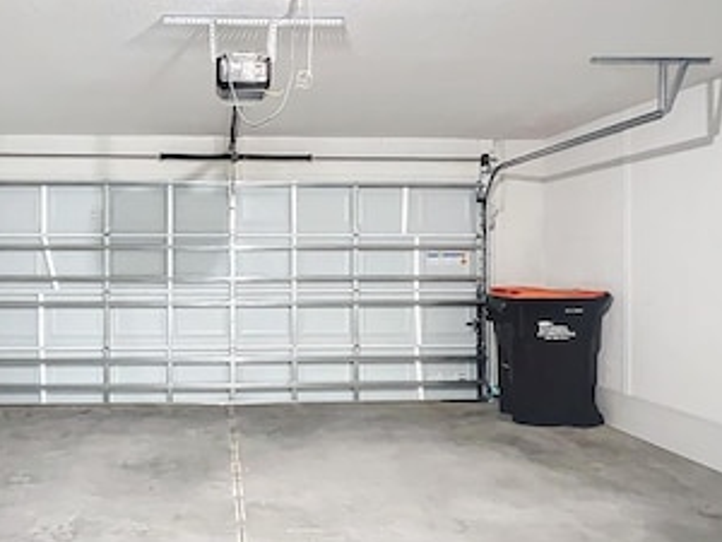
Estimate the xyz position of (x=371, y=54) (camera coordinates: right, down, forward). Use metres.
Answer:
(0.02, -1.17, 3.61)

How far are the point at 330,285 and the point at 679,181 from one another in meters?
2.78

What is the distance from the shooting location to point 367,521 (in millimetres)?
3256

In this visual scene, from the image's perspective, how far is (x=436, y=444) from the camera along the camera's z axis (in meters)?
4.76

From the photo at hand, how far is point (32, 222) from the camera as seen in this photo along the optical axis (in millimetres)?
5494

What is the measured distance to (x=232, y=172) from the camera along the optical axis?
587 cm

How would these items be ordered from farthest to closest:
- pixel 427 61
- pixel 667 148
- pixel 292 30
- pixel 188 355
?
pixel 188 355, pixel 667 148, pixel 427 61, pixel 292 30

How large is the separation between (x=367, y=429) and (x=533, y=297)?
1610 millimetres

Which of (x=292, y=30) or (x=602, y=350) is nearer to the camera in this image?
(x=292, y=30)

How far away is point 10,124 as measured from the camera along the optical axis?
4.94m

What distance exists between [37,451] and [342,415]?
2.46 meters

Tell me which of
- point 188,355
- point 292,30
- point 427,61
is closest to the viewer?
point 292,30

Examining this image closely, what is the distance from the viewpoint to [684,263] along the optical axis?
4707 millimetres

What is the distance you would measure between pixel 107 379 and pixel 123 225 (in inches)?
55.0

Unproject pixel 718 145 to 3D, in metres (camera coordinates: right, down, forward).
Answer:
(2.08, -0.76, 4.42)

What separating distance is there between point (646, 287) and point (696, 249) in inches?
21.5

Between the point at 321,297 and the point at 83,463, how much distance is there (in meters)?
2.72

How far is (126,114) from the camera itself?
476cm

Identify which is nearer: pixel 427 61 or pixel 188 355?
pixel 427 61

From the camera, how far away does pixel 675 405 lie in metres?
4.81

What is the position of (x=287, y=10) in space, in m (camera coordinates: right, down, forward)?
(-0.34, -1.14, 2.86)

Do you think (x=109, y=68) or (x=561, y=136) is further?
(x=561, y=136)

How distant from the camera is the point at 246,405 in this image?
5809 mm
